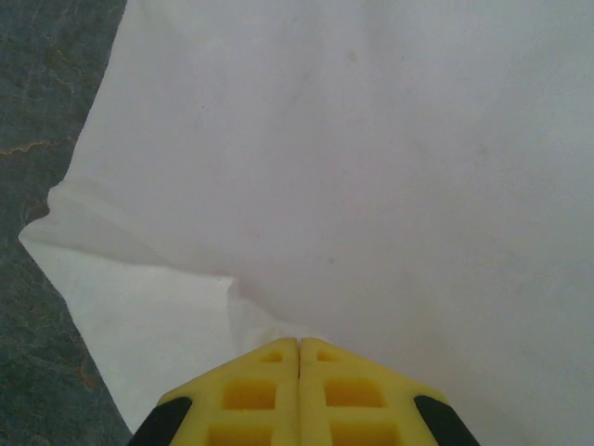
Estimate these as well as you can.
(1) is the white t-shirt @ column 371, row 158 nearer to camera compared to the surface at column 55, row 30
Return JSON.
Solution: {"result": true}
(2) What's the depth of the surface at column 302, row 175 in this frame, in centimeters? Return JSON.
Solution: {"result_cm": 14.0}
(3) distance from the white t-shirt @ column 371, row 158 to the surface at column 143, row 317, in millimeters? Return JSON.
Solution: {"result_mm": 113}
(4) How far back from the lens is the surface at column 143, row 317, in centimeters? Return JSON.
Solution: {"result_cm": 15.2}
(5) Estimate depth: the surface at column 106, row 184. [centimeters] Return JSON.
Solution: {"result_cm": 18.3}
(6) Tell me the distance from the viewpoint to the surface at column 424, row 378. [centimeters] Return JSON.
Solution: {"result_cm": 11.7}
